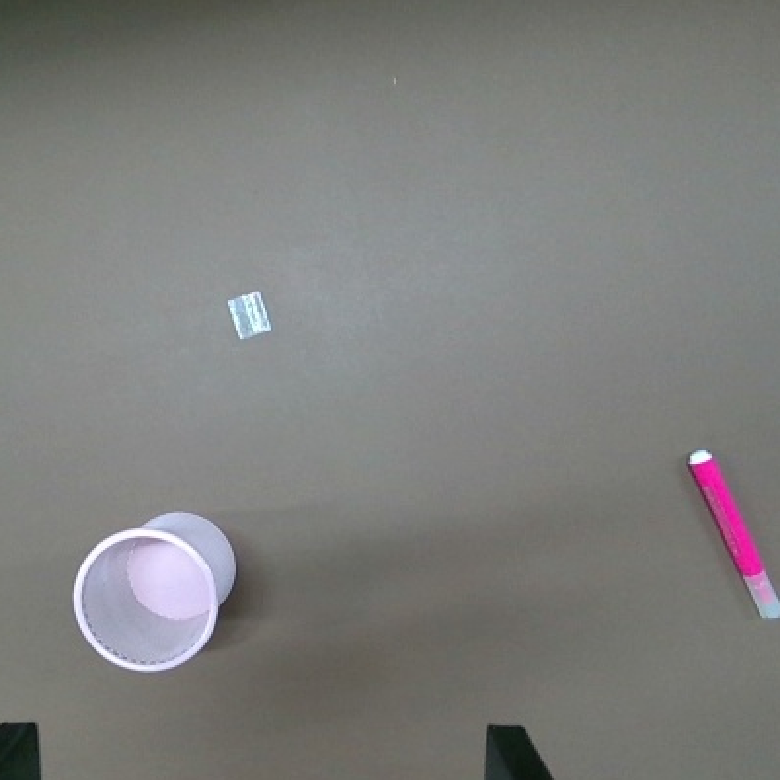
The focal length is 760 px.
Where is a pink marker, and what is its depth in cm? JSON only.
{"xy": [706, 472], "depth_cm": 53.4}
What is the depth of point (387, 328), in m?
0.539
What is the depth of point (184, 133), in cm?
53.3
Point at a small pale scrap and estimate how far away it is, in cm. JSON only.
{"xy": [248, 311], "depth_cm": 54.1}
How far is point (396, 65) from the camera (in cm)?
52.4
